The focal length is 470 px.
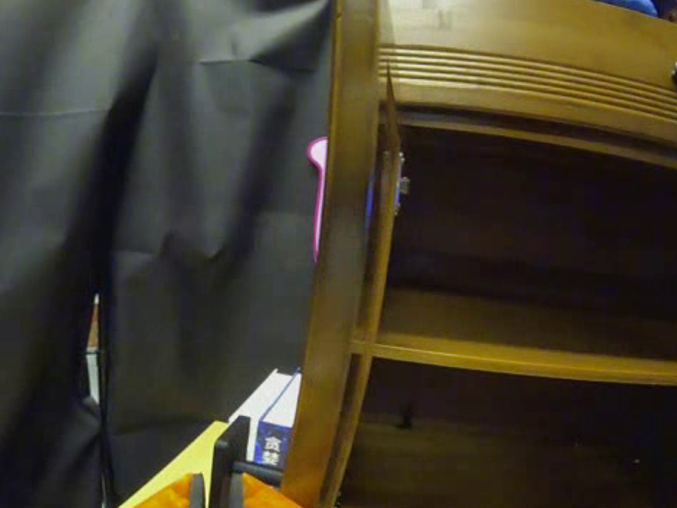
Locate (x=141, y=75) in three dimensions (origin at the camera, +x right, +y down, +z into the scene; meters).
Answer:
(-0.281, -0.311, 0.598)

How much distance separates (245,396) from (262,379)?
0.053m

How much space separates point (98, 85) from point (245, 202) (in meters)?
0.306

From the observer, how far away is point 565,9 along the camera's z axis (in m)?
0.313

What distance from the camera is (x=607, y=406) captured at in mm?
685

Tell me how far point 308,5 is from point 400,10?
441 mm

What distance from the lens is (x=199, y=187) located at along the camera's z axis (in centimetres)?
69.4

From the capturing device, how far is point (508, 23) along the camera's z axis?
1.075ft

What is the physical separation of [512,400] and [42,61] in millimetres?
926

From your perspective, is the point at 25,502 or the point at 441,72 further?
the point at 25,502

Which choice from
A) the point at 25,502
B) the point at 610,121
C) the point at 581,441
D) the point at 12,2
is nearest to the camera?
the point at 610,121

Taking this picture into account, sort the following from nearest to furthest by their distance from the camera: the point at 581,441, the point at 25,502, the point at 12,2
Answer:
the point at 12,2 < the point at 25,502 < the point at 581,441

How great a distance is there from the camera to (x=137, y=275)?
2.136 feet

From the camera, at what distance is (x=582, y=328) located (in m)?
0.524

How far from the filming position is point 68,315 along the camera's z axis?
0.569m

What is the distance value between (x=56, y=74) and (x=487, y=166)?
2.032 ft

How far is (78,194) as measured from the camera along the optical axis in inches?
20.36

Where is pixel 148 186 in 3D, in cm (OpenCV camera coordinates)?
(-28.3, -11.9, 64.6)

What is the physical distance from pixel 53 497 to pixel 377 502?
0.570 m

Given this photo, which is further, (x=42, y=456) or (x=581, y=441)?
(x=581, y=441)

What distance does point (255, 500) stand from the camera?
11.7cm

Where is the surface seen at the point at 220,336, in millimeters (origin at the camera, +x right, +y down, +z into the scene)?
(-198, 160, 754)

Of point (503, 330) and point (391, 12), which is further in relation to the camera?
point (503, 330)
